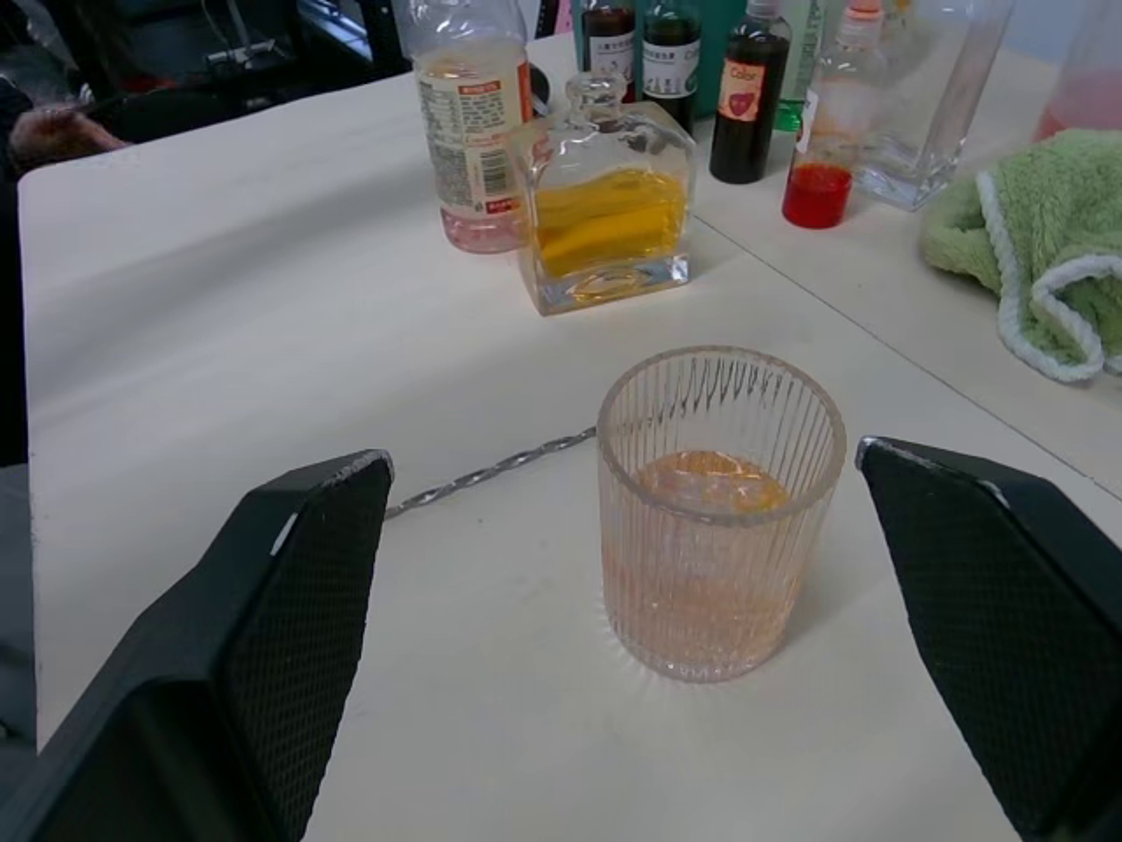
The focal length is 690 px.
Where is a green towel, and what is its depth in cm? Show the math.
Location: (1035, 227)
Opposite edges: (1022, 151), (1022, 356)
Span in the image = 356 - 151 = 205 px
Physical span ≈ 10.5 cm
Distance from the camera = focal length · physical span / span in the image = 690 · 10.5 / 205 = 35.3 cm
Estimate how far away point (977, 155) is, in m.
0.477
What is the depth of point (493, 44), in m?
0.346
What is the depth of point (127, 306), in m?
0.399
